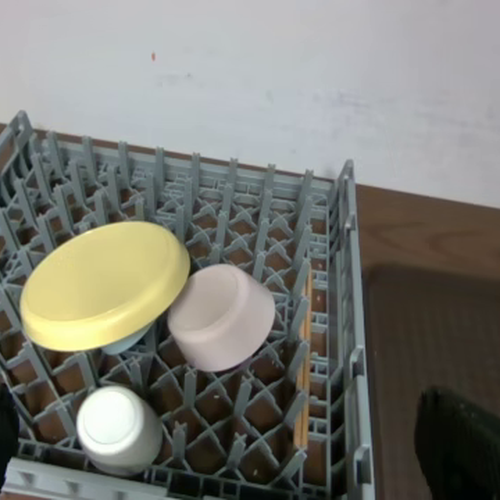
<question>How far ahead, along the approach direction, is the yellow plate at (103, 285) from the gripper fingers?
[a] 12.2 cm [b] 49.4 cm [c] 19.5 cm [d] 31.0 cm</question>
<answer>d</answer>
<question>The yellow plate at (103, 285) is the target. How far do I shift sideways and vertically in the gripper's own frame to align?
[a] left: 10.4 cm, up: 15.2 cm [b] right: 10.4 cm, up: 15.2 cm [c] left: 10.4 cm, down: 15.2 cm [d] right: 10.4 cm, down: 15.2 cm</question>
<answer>c</answer>
